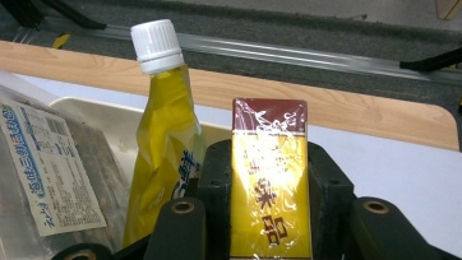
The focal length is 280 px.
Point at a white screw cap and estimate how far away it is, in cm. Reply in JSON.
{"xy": [158, 52], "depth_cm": 12.1}
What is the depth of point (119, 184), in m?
0.255
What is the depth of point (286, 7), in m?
1.286
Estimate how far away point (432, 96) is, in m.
1.044
